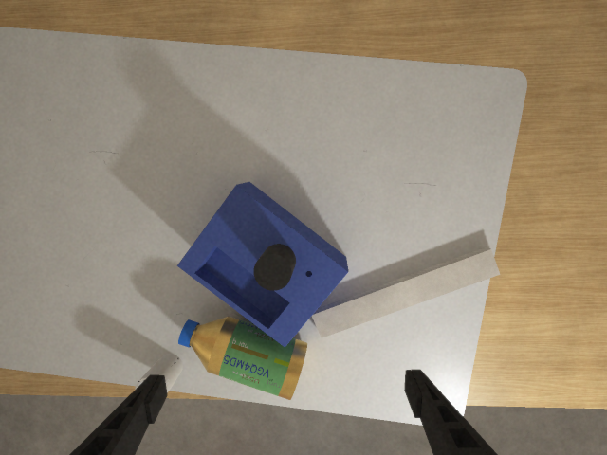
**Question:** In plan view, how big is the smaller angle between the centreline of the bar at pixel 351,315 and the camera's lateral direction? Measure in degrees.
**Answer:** 23

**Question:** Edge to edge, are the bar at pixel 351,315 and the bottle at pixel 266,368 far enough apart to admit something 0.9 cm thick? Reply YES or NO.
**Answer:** YES

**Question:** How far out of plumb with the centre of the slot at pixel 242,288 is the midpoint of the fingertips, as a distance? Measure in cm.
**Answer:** 8.4

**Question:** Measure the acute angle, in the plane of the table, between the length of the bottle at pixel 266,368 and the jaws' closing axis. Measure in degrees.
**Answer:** 19

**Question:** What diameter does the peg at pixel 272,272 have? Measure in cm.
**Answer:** 3.6

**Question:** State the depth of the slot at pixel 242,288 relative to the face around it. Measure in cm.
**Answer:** 2.7

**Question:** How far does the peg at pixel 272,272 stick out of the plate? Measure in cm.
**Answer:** 4.4

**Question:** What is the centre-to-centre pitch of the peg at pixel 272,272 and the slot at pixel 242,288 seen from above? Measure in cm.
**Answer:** 5.1

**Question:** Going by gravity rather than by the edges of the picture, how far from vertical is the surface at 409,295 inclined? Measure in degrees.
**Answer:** 90

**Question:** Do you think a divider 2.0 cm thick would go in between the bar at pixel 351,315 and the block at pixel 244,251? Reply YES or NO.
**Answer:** NO

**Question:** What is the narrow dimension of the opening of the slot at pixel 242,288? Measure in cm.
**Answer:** 3.9

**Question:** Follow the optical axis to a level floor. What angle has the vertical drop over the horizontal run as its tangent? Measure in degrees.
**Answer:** 79

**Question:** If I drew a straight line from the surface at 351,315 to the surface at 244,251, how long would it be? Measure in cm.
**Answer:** 15.5

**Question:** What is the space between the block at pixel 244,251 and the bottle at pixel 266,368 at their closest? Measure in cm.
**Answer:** 0.5

